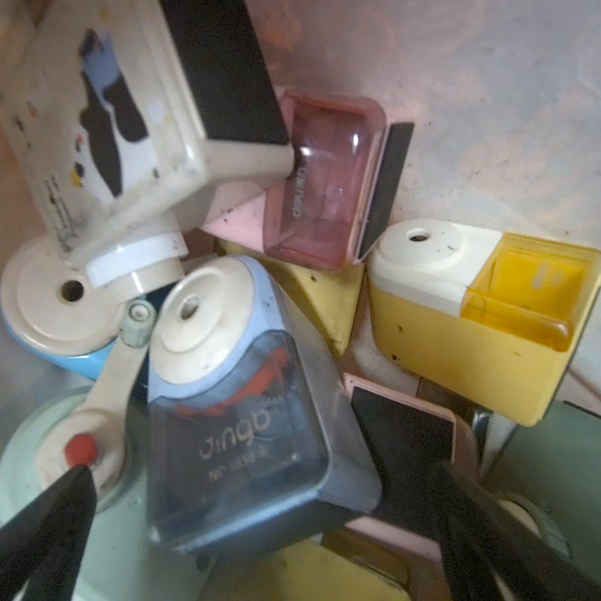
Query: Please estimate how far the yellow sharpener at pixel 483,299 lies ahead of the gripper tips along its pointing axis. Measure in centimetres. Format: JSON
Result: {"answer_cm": 5.0}
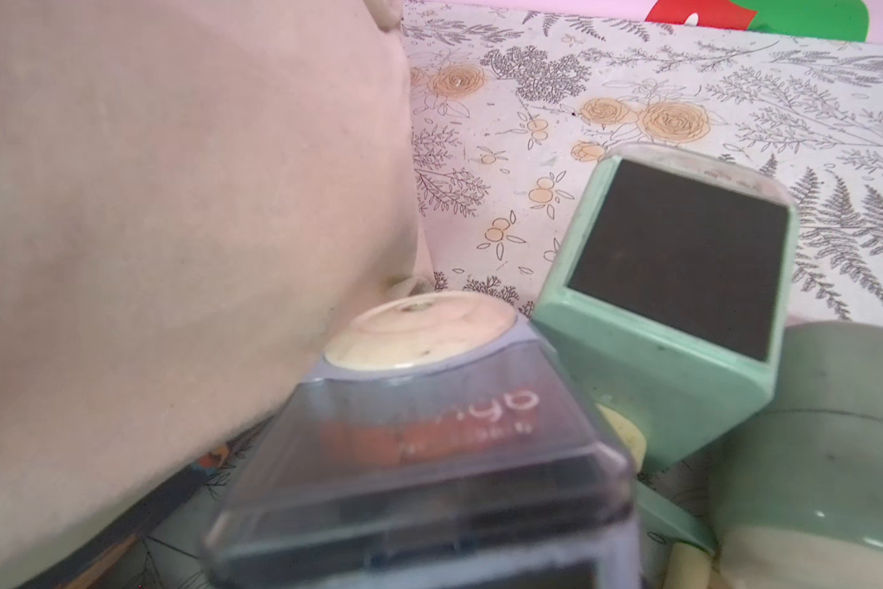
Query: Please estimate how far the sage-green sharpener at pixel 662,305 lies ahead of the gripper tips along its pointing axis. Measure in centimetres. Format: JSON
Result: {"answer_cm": 2.8}
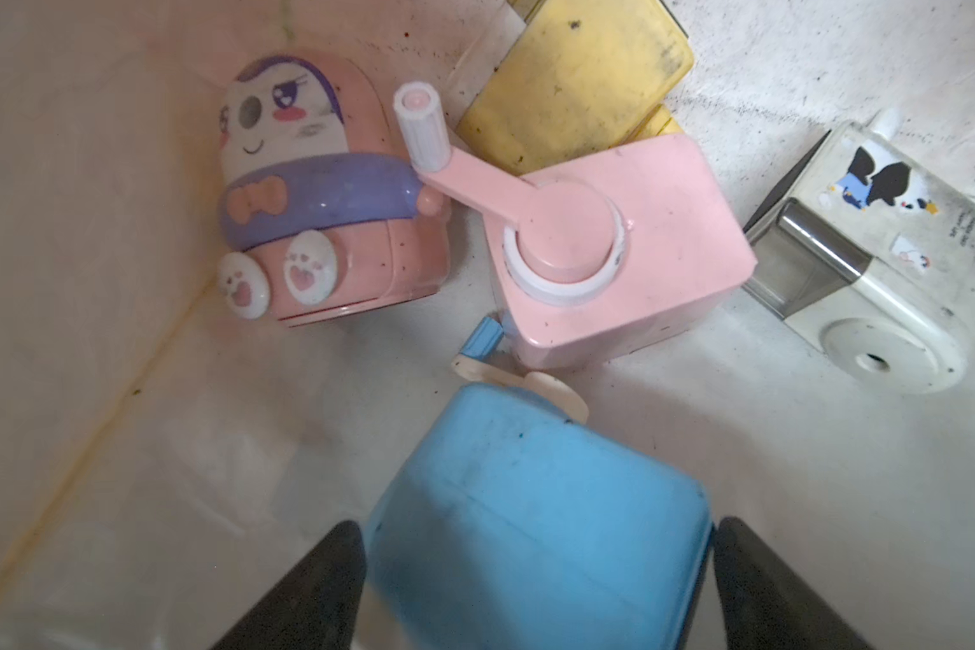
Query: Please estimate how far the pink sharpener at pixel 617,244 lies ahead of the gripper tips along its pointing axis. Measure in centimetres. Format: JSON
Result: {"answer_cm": 5.8}
